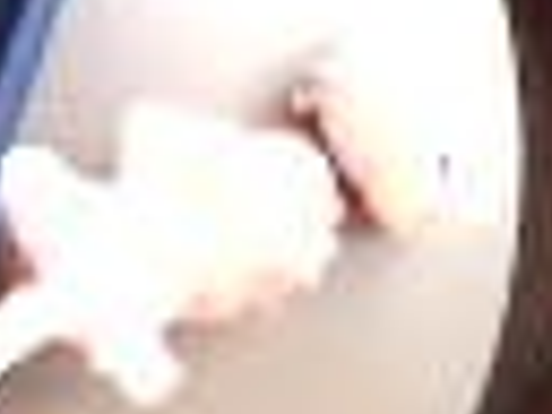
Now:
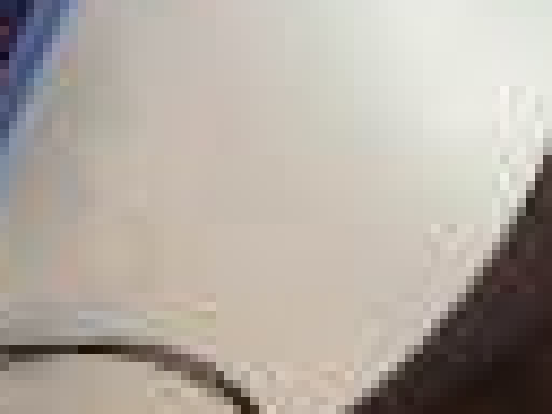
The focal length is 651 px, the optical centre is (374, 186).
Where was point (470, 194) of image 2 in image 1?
[443, 355]
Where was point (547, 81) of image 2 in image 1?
[498, 217]
